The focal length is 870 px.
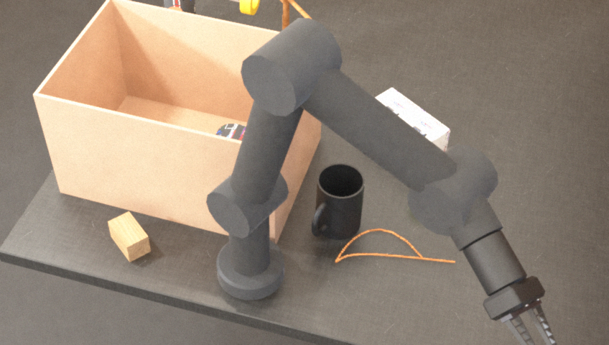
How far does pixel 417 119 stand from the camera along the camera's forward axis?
4.889 ft

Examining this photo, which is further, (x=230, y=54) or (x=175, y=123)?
(x=175, y=123)

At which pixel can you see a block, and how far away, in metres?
[129,236], 1.349 metres

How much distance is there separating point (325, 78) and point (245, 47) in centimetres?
50.5

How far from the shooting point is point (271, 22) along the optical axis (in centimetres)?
178.5

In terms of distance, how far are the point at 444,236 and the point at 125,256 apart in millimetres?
513

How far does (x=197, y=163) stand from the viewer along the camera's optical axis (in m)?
1.30

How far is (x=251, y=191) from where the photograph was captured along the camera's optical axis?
3.779 ft

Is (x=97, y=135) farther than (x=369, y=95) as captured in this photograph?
Yes

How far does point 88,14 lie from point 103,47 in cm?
166.3

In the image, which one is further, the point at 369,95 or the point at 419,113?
the point at 419,113

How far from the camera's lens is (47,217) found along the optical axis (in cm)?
142.1

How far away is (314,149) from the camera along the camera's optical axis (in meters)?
1.52

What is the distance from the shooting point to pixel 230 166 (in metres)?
1.28

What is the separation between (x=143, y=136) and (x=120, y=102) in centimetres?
33.3

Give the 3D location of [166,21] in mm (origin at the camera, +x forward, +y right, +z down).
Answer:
(1461, -232, -255)

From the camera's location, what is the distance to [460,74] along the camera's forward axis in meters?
1.69

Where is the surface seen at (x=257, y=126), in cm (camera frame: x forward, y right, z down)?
(104.5, -5.7, -5.6)
